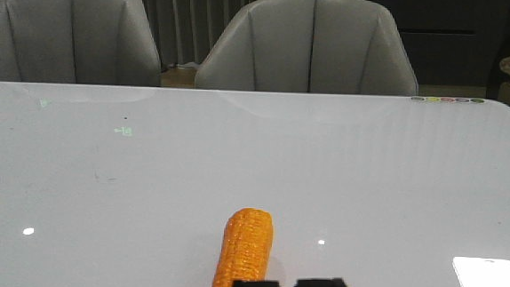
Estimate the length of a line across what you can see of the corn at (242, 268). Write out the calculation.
Physical size ≈ 3.9 cm
Endpoints: (217, 263), (266, 274)
Apparent size = √((266 - 217)² + (274 - 263)²) = 50 px
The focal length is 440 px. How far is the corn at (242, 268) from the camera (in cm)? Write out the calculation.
Depth = focal length × physical size / apparent size = 440 × 3.9 / 50 = 34.3 cm
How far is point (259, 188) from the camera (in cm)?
52.3
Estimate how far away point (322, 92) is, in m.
1.024
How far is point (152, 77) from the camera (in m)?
1.052
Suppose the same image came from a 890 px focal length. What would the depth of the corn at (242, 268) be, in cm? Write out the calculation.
Depth = focal length × physical size / apparent size = 890 × 3.9 / 50 = 69.4 cm
